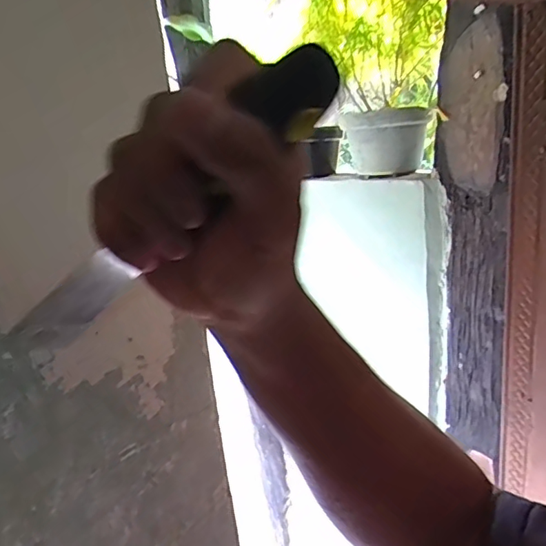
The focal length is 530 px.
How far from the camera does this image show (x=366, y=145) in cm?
122.2

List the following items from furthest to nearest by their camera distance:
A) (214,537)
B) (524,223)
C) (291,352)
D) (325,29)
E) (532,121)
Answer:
(325,29), (524,223), (532,121), (214,537), (291,352)

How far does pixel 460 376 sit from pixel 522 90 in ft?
2.290

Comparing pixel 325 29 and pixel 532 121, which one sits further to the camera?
pixel 325 29

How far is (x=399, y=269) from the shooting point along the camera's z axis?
1.305 m

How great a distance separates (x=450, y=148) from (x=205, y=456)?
940 millimetres

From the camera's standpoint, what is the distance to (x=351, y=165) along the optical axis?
1.351 meters

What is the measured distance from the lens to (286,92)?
177 millimetres

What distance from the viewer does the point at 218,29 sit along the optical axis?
1.543 meters

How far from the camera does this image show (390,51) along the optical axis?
1194 millimetres

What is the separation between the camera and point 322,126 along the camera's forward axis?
4.473ft

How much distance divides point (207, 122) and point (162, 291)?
9.7 cm

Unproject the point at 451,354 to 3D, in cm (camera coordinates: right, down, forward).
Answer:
(44.8, 20.4, 133.2)

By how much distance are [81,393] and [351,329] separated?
120.2 centimetres

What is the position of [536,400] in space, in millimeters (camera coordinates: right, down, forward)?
(576, 280, 1161)

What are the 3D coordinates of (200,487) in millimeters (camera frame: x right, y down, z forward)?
(-52, 152, 376)

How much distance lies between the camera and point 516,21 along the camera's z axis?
2.705 ft

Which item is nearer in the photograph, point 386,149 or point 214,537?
point 214,537

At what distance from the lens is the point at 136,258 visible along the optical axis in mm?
202

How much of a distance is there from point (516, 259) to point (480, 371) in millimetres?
295

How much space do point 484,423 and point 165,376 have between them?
3.791 ft

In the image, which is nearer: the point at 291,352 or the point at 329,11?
the point at 291,352

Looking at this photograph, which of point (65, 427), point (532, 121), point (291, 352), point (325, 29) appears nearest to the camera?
point (291, 352)
